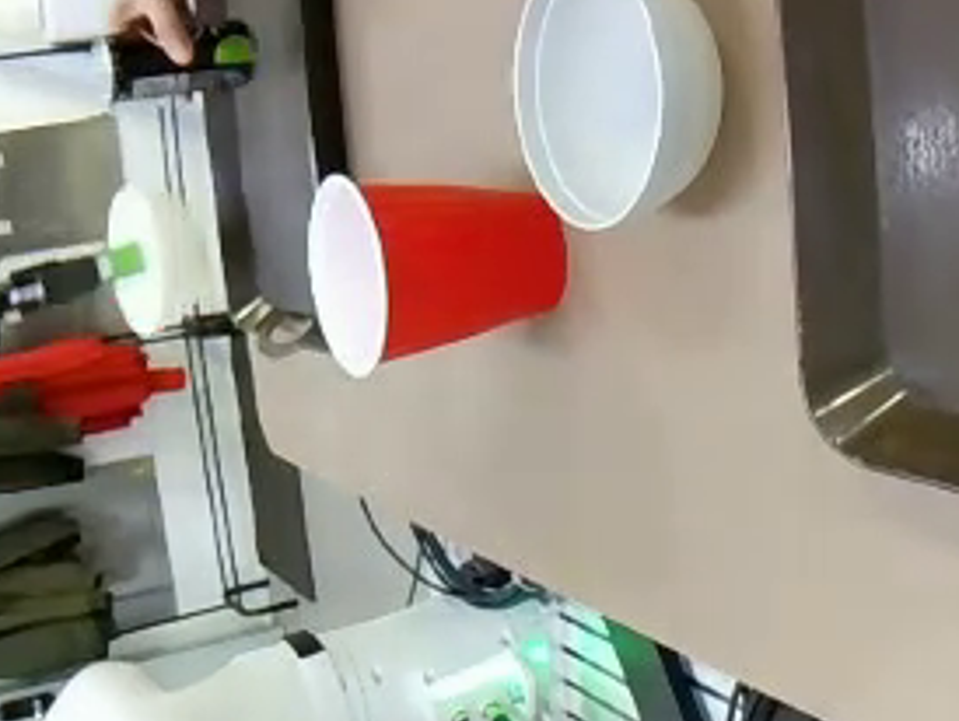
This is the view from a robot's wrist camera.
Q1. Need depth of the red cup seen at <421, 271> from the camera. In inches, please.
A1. 22.4 in

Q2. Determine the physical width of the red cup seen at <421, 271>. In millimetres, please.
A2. 75 mm

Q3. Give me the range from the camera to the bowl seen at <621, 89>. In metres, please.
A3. 0.538 m

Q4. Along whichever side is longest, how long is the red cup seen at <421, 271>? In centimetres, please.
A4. 13.0 cm

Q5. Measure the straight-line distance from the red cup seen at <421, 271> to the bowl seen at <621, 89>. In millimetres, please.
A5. 122 mm

